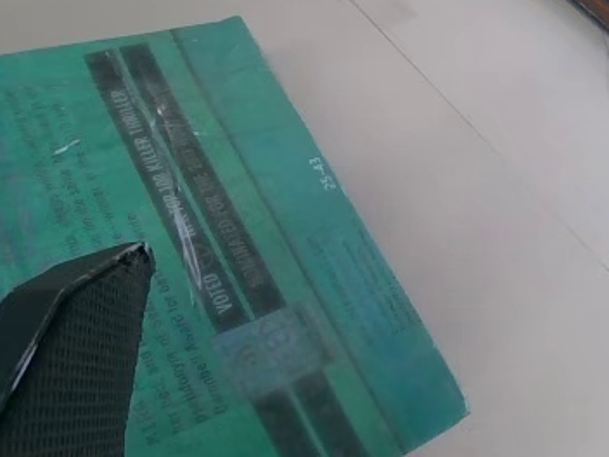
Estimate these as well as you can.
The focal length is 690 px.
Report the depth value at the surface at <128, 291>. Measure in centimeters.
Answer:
Roughly 9.6 centimeters.
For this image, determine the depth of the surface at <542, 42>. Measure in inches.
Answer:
Roughly 15.2 inches.
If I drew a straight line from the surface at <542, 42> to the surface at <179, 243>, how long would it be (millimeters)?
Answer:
Roughly 285 millimeters.
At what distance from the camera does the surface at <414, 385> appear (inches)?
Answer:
Roughly 7.5 inches.
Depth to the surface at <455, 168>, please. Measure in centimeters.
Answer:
Roughly 31.6 centimeters.
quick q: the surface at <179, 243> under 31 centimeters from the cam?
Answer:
Yes.
